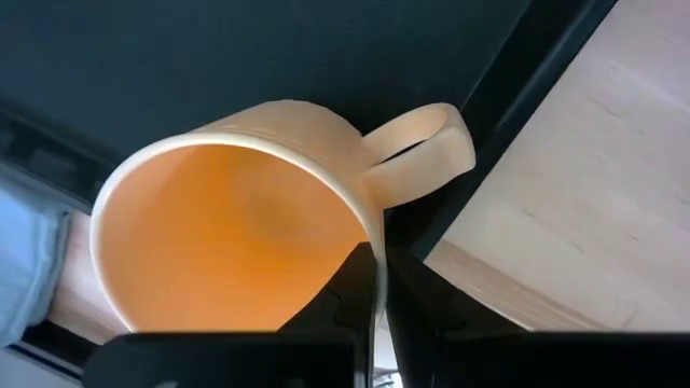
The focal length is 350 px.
<question>Is the surface at (607,238) at less than 300 mm from the camera?</question>
<answer>yes</answer>
<question>How far are the surface at (84,235) and the surface at (190,298) from each other? Tell me briefly.</question>
<answer>Close to 148 mm.</answer>
<question>need distance the surface at (336,315) to the surface at (205,74)
Answer in a sentence.</question>
<answer>It's about 156 mm.</answer>
